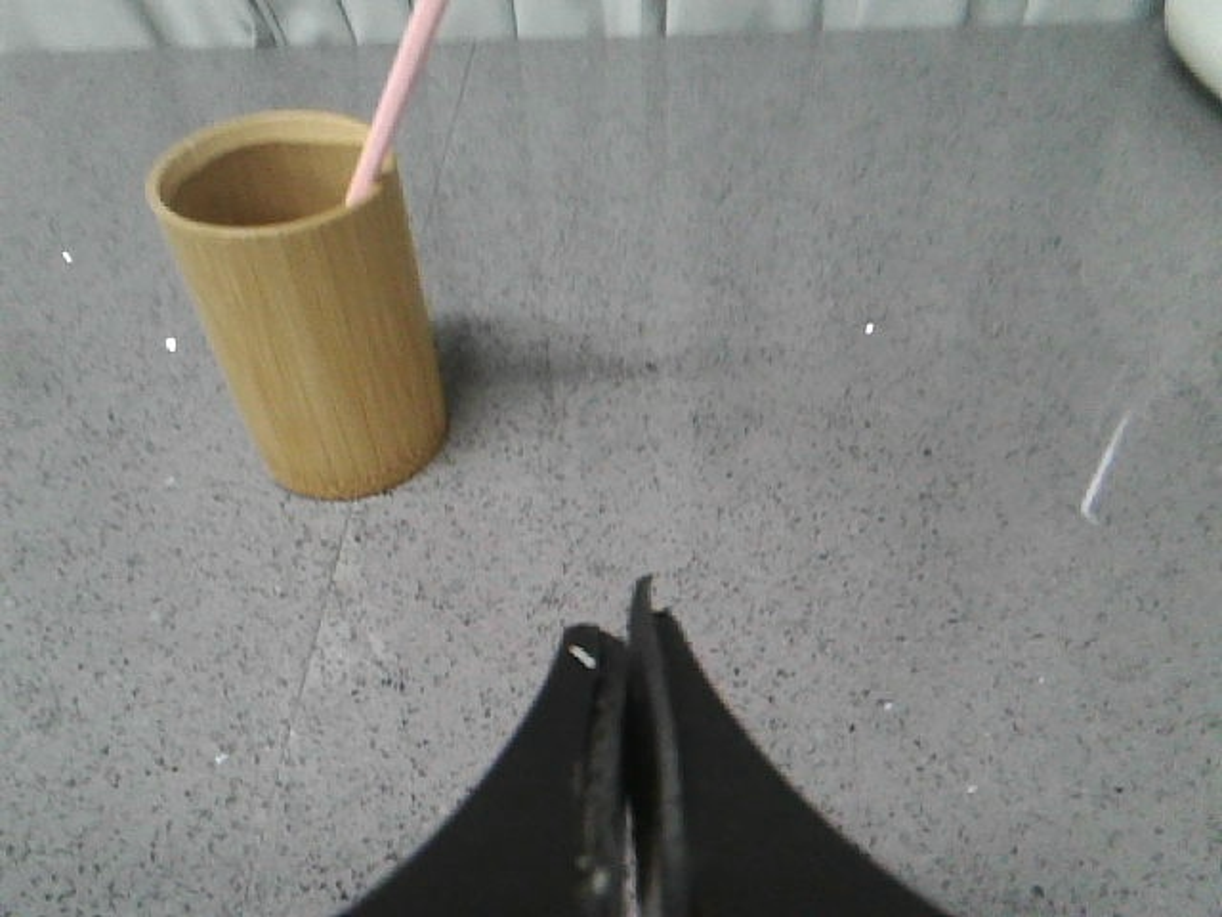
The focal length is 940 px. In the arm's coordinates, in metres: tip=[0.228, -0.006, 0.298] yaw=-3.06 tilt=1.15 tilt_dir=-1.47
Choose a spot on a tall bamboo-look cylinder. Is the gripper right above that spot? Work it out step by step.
Tall bamboo-look cylinder: at (304, 304)
Going straight down, the gripper lands: below the image
Error right in the image: about -0.108 m
Error up in the image: about 0.192 m
Image right, in the arm's axes = (cos(yaw), sin(yaw)) = (cos(-3.06), sin(-3.06)) = (-0.997, -0.082)
Image up, in the arm's axes = (-sin(yaw), cos(yaw)) = (0.082, -0.997)
Move = error right * image right + error up * image up = -0.108 * (-0.997, -0.082) + 0.192 * (0.082, -0.997) = (0.123, -0.183) m
Target = tip + move = (0.228, -0.006) + (0.123, -0.183) = (0.351, -0.189) m
Length of the move = sqrt(0.123^2 + (-0.183)^2) = 0.220 m
Lined up (within 0.02 m)? 0.220 >= 0.02, so no
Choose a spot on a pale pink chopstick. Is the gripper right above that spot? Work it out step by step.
Pale pink chopstick: at (400, 98)
Going straight down, the gripper lands: below the image
Error right in the image: about -0.065 m
Error up in the image: about 0.215 m
Image right, in the arm's axes = (cos(yaw), sin(yaw)) = (cos(-3.06), sin(-3.06)) = (-0.997, -0.082)
Image up, in the arm's axes = (-sin(yaw), cos(yaw)) = (0.082, -0.997)
Move = error right * image right + error up * image up = -0.065 * (-0.997, -0.082) + 0.215 * (0.082, -0.997) = (0.082, -0.209) m
Target = tip + move = (0.228, -0.006) + (0.082, -0.209) = (0.310, -0.215) m
Length of the move = sqrt(0.082^2 + (-0.209)^2) = 0.225 m
Lined up (within 0.02 m)? 0.225 >= 0.02, so no
